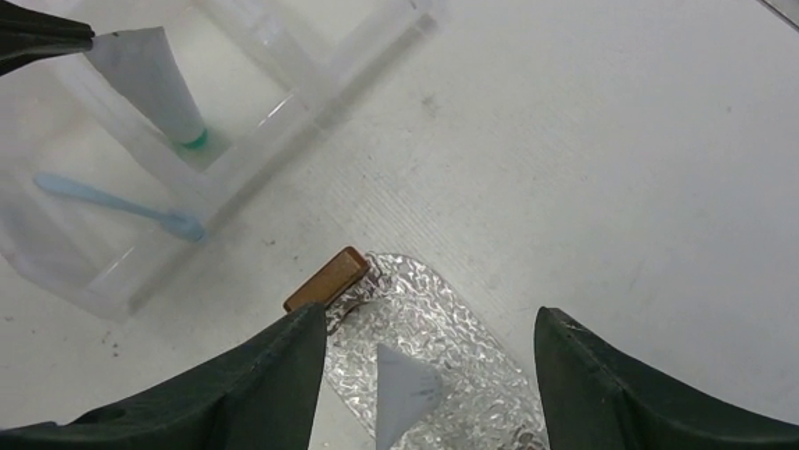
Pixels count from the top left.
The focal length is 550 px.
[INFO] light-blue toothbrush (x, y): [121, 204]
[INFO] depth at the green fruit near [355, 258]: Not found
